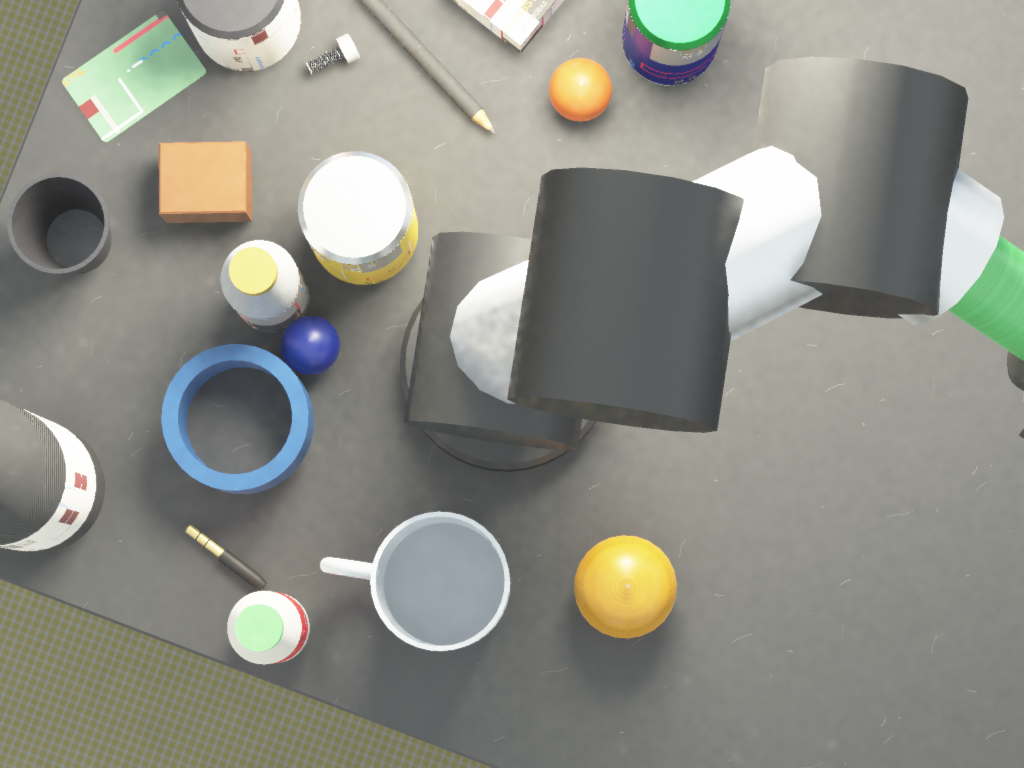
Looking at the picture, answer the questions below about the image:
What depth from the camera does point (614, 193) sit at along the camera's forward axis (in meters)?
1.34

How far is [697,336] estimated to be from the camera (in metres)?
1.34

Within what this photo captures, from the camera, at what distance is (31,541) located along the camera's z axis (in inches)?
66.66

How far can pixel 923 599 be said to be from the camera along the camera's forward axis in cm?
181.2

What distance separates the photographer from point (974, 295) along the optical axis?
1432 millimetres

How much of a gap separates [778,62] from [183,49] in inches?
22.67

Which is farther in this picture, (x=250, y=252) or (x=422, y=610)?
(x=422, y=610)

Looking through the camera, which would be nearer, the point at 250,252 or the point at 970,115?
the point at 250,252

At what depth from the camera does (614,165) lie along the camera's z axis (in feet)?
6.04

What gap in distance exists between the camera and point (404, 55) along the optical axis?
1847 millimetres

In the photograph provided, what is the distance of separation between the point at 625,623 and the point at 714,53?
39.0 cm

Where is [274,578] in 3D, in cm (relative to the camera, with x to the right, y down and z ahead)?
(-16.1, 13.2, 181.5)

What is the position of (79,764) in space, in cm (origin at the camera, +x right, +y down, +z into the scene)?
(-39.0, 34.3, 241.8)

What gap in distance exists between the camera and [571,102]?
1805 mm

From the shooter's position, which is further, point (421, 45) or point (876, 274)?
point (421, 45)

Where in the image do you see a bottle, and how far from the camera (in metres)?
[268, 627], 1.700 metres

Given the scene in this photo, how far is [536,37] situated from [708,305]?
547 mm

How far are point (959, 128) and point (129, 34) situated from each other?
67.7 cm

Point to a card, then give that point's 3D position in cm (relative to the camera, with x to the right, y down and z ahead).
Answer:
[134, 76], at (-26.0, -21.2, 184.6)
